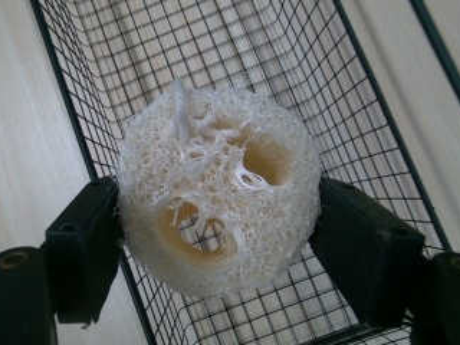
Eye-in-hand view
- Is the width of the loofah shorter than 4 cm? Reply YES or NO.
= NO
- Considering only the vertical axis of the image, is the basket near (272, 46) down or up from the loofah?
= up
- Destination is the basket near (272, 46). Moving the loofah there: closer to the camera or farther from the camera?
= farther
